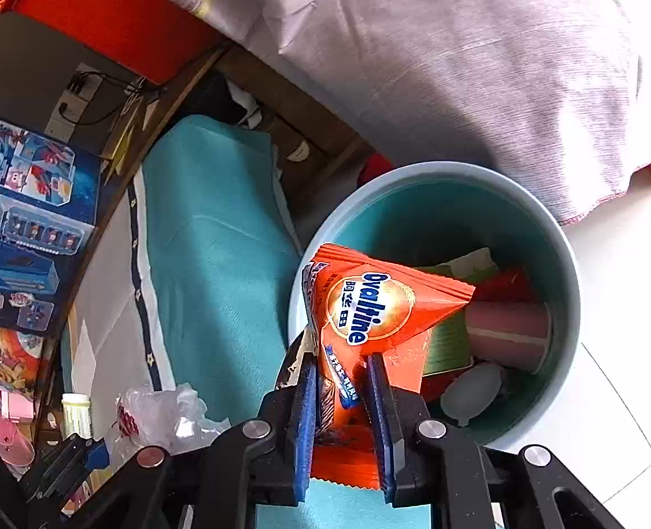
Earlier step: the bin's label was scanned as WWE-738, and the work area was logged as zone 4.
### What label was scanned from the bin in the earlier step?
WWE-738

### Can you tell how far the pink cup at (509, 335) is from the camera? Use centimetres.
Around 27.6 centimeters

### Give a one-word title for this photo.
Disposal

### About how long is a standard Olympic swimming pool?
A standard Olympic swimming pool is 50 metres long.

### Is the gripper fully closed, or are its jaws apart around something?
Apart, around a packet

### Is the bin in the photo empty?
No, there are several items inside the bin.

